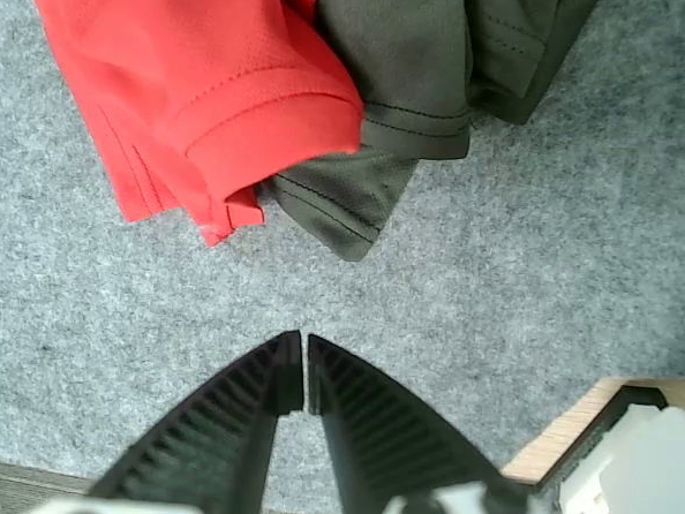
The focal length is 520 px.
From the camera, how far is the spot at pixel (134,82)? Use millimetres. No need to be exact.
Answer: ~182 mm
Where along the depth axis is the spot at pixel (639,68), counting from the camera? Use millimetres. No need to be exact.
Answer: ~182 mm
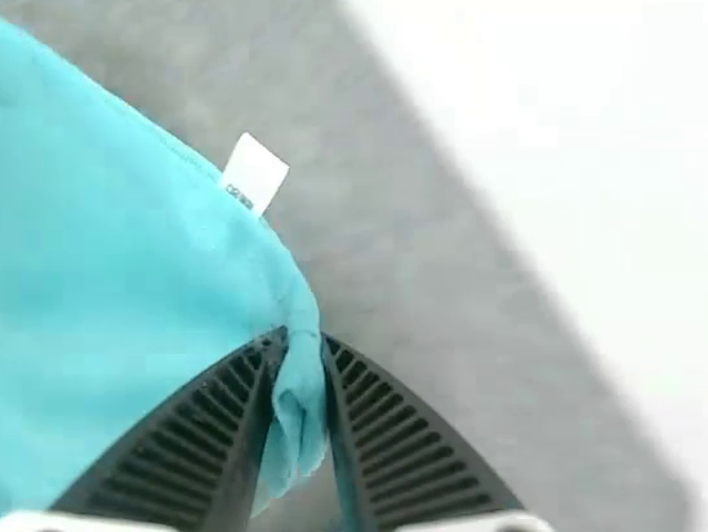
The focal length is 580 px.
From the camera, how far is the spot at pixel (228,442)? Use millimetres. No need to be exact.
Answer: ~98 mm
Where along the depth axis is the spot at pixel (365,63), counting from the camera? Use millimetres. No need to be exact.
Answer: ~450 mm
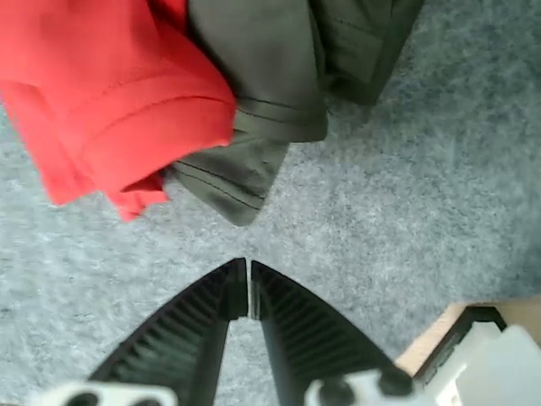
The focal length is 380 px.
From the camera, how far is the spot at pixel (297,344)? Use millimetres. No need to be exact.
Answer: ~92 mm
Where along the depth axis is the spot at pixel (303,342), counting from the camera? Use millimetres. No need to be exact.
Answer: ~93 mm
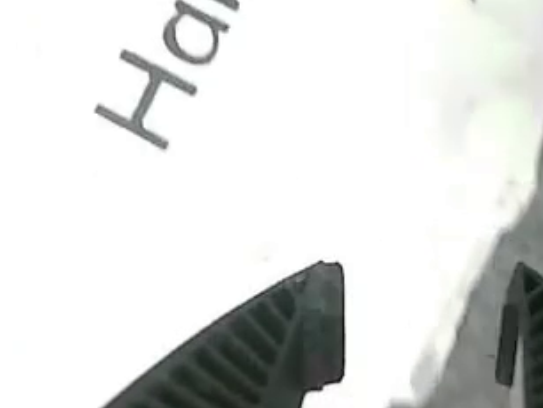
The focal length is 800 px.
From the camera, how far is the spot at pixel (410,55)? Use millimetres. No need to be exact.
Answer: ~174 mm
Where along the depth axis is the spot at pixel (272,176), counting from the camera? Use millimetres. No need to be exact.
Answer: ~192 mm
